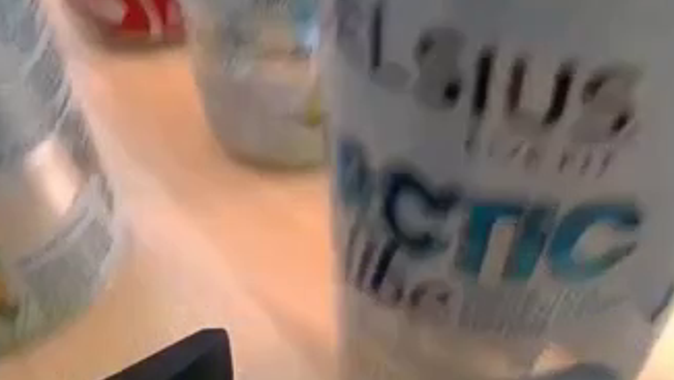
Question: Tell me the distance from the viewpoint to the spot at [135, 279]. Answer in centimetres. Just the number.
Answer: 17.5

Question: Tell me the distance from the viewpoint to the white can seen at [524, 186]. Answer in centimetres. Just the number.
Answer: 7.1

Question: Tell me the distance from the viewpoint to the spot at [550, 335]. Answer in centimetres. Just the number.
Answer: 8.6

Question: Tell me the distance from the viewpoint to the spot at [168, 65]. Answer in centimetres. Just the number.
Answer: 24.6

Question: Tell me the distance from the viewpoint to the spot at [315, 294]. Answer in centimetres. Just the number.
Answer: 16.9

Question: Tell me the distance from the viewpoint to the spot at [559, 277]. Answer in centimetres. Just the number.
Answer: 7.9

